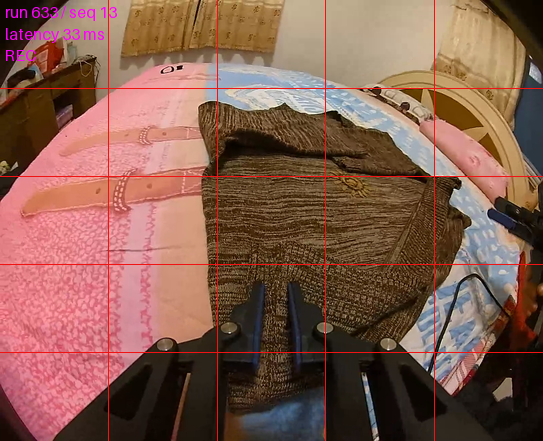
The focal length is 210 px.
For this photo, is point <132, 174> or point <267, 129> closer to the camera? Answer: point <132, 174>
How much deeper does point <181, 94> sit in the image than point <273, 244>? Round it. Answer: 0.19 meters
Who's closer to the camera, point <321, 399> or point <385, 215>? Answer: point <321, 399>
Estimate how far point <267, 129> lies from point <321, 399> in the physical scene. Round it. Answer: 0.30 meters
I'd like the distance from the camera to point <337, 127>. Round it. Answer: 0.33 meters
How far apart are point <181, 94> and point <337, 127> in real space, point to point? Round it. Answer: 0.33 meters
